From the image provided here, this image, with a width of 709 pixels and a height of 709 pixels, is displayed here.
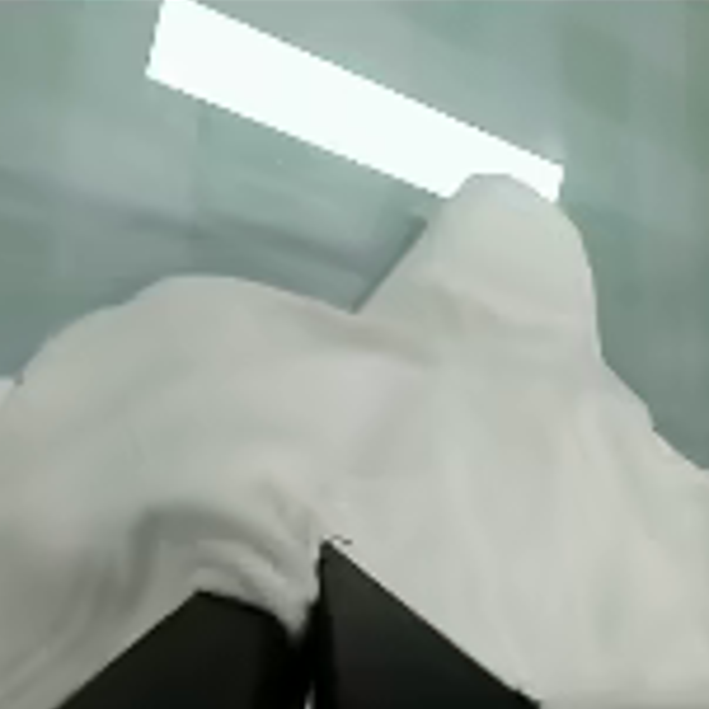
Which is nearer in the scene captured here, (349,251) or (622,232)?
(349,251)

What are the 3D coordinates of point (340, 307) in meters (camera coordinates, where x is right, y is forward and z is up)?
(-0.004, 0.348, 0.014)

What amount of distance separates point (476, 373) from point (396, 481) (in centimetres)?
5.2

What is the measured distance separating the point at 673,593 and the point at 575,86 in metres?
0.196

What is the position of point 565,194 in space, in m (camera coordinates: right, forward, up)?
(0.078, 0.426, 0.059)

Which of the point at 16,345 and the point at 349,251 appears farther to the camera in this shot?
the point at 349,251

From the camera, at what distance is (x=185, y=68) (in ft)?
1.097

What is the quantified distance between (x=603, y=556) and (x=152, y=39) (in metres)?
0.221

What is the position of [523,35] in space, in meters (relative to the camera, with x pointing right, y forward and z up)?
(0.064, 0.435, 0.121)

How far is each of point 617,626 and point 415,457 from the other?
101 millimetres

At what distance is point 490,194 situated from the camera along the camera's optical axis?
1.276ft

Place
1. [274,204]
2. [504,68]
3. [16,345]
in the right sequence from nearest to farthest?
[16,345]
[274,204]
[504,68]

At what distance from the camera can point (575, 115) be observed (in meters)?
0.442

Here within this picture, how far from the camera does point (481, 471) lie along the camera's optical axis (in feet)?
1.170

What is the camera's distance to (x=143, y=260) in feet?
1.014

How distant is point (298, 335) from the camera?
0.326 metres

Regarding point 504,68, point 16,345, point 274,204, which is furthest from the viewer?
point 504,68

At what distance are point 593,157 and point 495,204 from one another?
0.073 meters

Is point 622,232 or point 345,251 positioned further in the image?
point 622,232

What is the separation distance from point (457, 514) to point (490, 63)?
173 millimetres

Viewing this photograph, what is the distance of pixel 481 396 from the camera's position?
36.5cm

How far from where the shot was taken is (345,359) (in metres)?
0.335

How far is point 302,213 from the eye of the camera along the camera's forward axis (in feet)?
1.139
